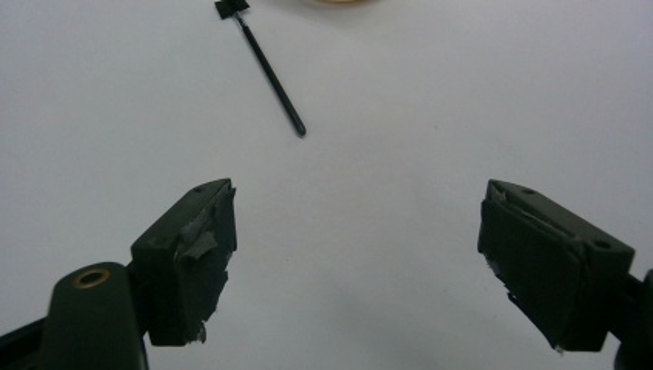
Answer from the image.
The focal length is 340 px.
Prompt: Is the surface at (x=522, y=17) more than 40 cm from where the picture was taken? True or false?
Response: false

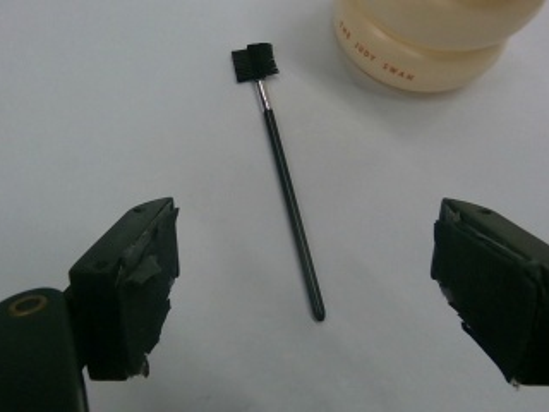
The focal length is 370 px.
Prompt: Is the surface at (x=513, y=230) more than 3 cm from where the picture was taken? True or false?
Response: true

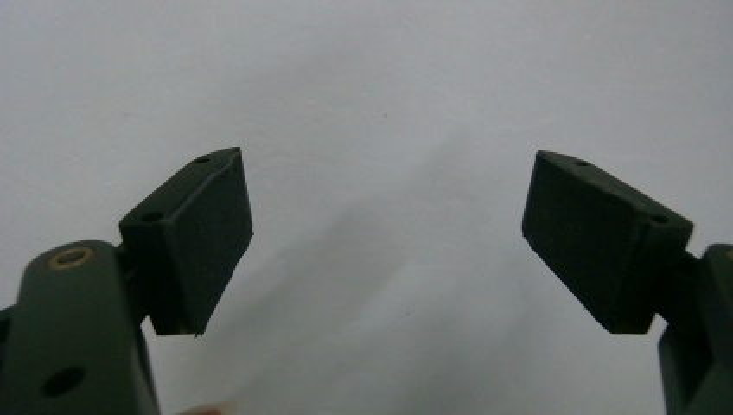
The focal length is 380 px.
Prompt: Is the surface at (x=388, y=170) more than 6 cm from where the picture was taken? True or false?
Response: true

